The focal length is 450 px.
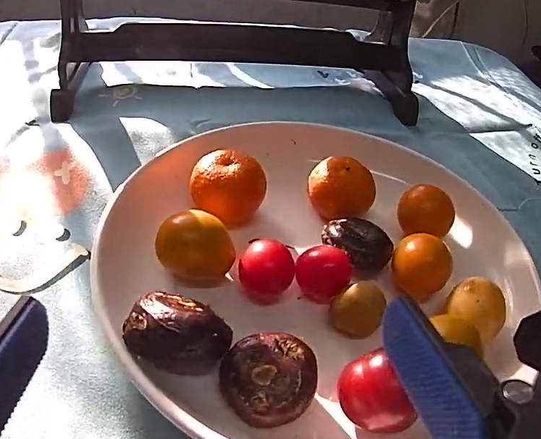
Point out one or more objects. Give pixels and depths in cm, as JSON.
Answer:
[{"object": "white plate", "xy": [492, 223], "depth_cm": 28.4}, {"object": "red fruit", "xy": [372, 389], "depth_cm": 17.2}]

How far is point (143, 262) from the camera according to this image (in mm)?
236

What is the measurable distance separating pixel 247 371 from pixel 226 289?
0.223ft

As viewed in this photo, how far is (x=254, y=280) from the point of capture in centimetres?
23.0

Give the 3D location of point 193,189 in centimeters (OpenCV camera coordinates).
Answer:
(-4.7, -1.8, 26.8)

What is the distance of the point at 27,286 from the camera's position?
0.221 meters

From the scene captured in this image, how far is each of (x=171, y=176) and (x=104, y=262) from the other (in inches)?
3.48

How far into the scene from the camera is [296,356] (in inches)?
7.37

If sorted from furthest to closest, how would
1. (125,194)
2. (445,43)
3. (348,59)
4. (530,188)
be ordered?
(445,43) > (348,59) > (530,188) > (125,194)

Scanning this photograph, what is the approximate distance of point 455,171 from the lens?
1.244 ft

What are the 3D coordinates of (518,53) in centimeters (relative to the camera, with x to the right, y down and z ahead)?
(78.5, -48.3, 115.4)

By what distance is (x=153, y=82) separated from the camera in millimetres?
426

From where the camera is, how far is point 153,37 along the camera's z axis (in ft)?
1.335

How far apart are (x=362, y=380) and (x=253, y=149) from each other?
19.6 cm

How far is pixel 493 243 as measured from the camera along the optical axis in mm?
278

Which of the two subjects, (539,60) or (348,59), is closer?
(348,59)

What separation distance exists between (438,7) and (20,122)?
1.083 metres

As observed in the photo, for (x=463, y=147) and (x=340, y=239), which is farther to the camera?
(x=463, y=147)
